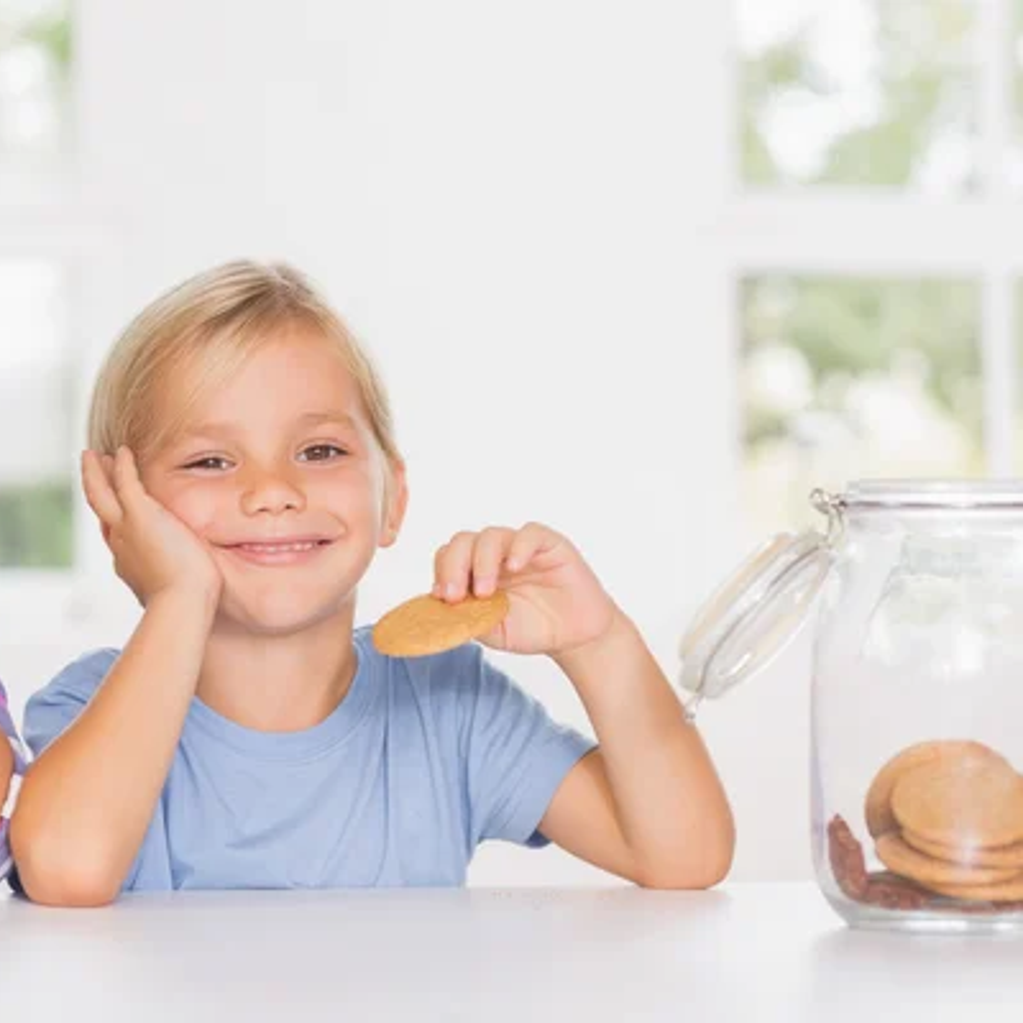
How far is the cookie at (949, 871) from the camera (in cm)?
120.5
